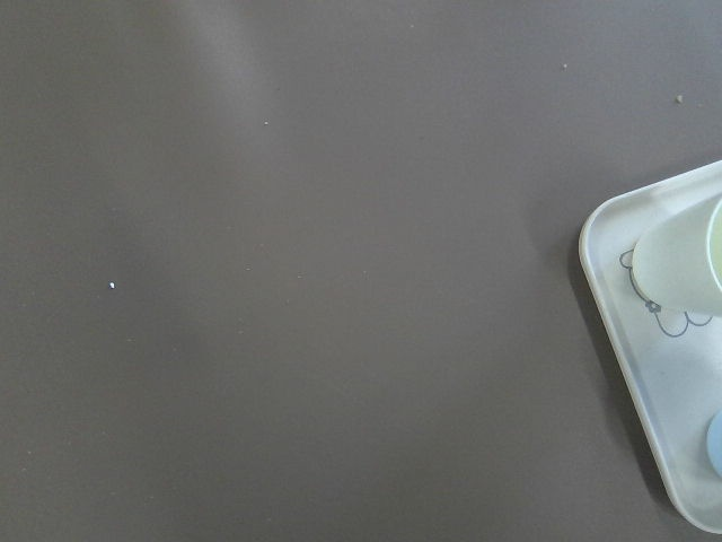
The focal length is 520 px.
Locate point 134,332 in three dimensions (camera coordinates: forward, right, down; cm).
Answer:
(31.8, -13.7, 3.5)

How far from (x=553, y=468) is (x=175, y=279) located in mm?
263

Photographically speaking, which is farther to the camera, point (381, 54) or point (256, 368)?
point (381, 54)

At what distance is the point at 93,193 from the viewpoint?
1.063 ft

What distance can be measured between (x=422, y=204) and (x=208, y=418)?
0.614ft

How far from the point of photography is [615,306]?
33.8 centimetres

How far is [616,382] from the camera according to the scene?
0.336 m

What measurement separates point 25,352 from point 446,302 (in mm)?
257

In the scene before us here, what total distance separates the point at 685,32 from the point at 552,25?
0.096m

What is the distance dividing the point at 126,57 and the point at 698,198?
15.15 inches

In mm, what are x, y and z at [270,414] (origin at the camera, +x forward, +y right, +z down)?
(320, -56, 86)

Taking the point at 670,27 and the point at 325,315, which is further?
the point at 670,27

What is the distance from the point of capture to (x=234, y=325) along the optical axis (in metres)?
0.323

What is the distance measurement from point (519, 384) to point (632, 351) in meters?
0.077

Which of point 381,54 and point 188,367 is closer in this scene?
point 188,367

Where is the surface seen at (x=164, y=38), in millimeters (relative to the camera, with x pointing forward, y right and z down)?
(335, -126, -151)

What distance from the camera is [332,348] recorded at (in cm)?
32.6

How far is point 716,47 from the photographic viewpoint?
36.3 centimetres

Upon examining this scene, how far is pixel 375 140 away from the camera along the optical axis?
1.113 ft

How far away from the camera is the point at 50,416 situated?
0.310 meters

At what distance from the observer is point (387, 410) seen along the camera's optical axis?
32.5 centimetres
